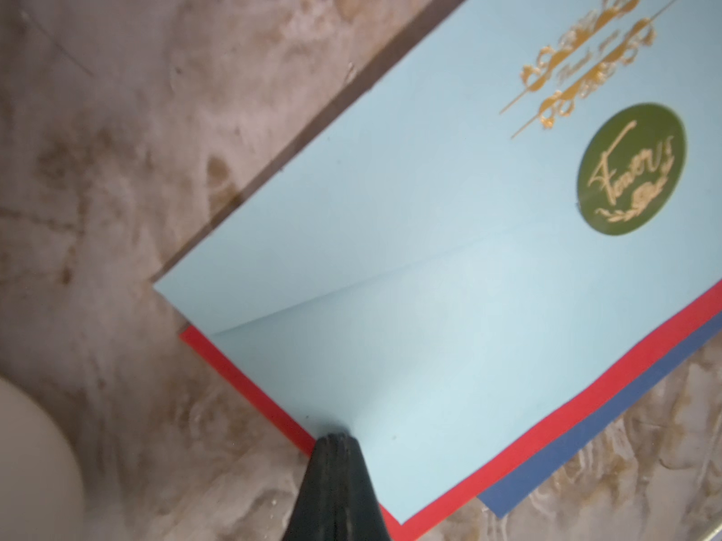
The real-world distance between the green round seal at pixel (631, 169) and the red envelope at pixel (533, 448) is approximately 9.1 centimeters.
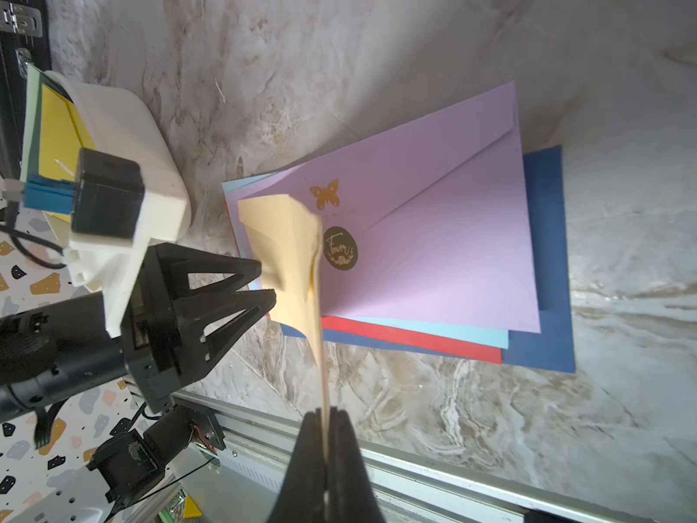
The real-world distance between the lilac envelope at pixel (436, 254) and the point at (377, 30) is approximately 11.5 centimeters.
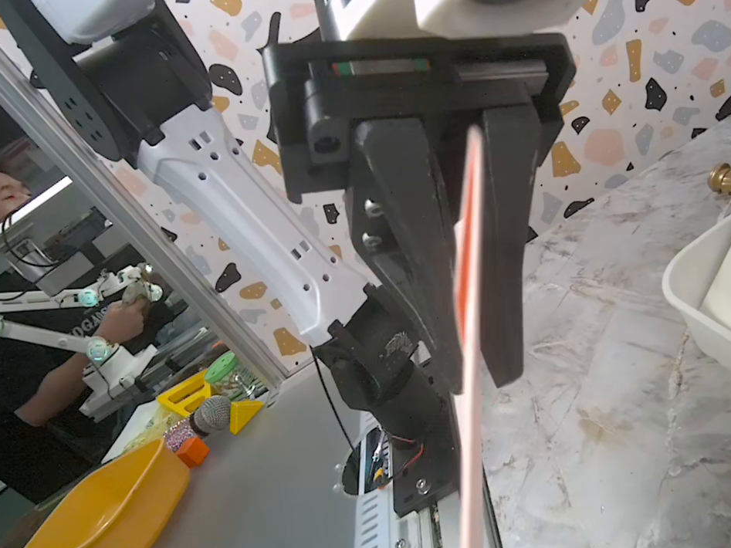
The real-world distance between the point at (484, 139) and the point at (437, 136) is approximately 1.6 centimeters.
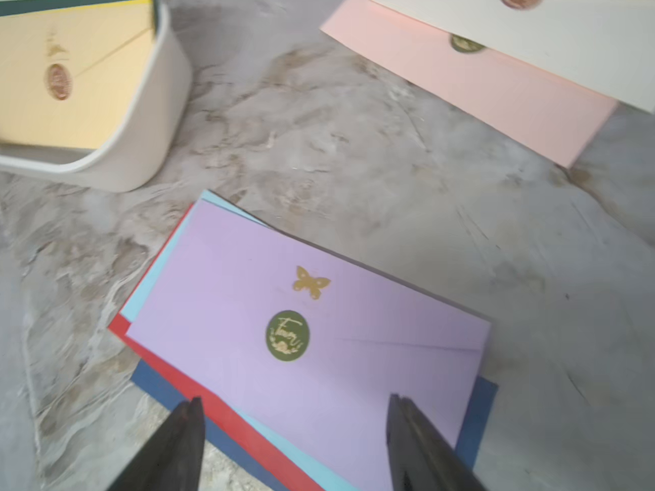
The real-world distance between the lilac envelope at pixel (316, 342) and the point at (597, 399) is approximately 15.4 centimeters.
